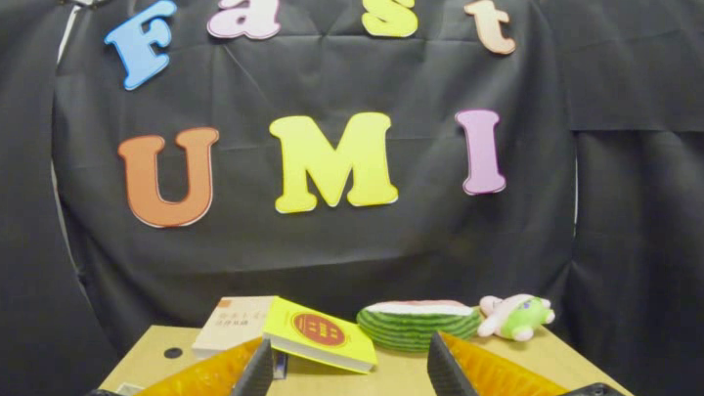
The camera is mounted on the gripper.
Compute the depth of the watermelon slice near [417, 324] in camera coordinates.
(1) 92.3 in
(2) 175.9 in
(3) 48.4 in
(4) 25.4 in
(4)
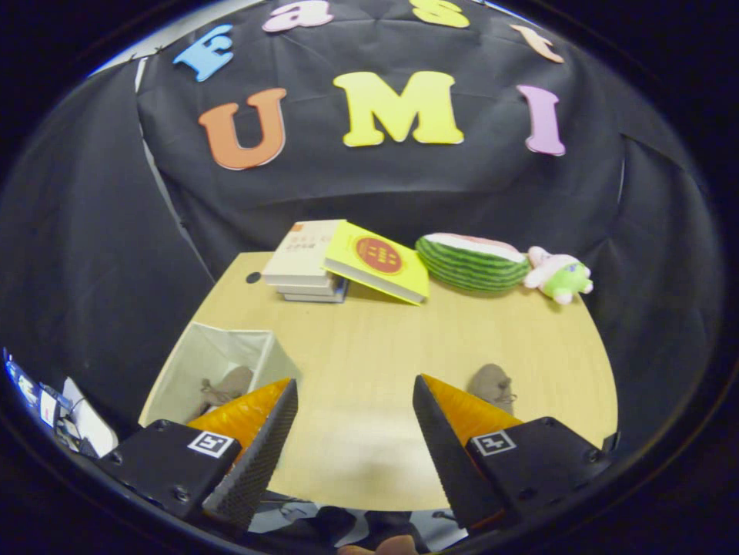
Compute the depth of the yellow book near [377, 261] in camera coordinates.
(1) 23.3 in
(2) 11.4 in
(1)
